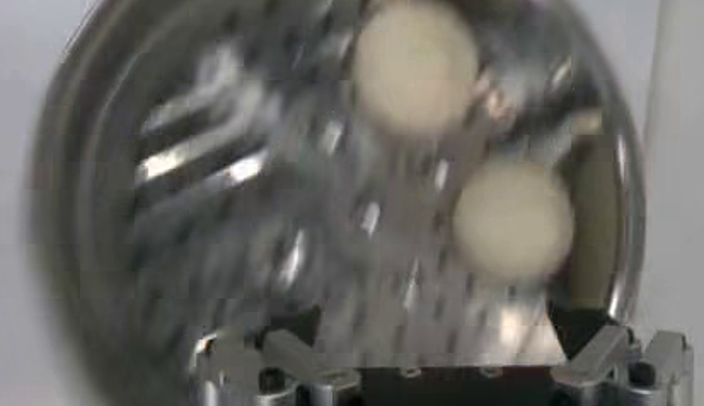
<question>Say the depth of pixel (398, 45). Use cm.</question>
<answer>Roughly 29.9 cm</answer>
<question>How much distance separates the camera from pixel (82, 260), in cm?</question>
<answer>Roughly 28.2 cm</answer>
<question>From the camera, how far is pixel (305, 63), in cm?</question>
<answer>Roughly 32.6 cm</answer>
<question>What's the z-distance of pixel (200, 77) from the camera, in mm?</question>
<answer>Roughly 311 mm</answer>
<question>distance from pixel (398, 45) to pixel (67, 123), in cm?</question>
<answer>Roughly 16.0 cm</answer>
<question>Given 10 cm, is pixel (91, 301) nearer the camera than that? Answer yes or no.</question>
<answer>No</answer>
